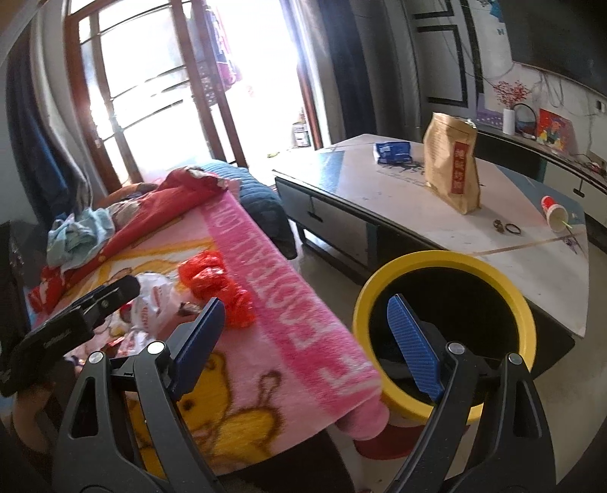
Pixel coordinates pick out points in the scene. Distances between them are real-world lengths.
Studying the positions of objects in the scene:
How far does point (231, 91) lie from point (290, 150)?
47.03 inches

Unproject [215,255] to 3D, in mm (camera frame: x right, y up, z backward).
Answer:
(-122, -20, -308)

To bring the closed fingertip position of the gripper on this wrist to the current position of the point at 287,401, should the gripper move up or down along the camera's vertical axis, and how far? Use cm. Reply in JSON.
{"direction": "down", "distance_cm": 10.7}

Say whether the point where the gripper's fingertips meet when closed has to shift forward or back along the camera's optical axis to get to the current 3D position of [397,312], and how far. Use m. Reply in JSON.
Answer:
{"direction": "back", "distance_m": 0.027}

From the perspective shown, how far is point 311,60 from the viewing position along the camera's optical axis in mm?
1364

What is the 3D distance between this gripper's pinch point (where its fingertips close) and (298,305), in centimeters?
13.8

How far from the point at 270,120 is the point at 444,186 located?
92.96 inches

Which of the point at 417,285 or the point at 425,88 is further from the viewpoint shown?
the point at 425,88

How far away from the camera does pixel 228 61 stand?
1.573m

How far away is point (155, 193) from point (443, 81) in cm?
231.0

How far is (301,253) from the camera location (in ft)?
4.044

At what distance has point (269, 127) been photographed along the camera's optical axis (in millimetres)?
2508

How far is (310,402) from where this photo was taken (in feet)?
0.557

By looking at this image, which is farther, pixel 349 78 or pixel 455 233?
pixel 349 78

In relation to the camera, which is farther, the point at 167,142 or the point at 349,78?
the point at 349,78

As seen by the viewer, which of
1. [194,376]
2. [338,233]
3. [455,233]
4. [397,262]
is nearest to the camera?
[194,376]

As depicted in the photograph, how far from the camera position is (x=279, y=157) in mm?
2751

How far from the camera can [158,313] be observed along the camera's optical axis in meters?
0.226

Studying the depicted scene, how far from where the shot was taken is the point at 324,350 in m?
0.211

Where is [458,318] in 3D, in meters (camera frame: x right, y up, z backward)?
(0.278, -0.139, -0.338)

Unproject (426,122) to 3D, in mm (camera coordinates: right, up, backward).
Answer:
(1151, 1111, -1762)

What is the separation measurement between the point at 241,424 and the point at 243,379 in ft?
0.164

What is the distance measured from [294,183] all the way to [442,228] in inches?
24.09

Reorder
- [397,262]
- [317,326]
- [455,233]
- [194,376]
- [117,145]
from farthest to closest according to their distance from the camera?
1. [117,145]
2. [455,233]
3. [397,262]
4. [317,326]
5. [194,376]

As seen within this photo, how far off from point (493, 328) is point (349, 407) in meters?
0.281

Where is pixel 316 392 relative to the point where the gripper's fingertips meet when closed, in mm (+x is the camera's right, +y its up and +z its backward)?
(11, -98, -48)

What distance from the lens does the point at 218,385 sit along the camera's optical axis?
0.194 metres
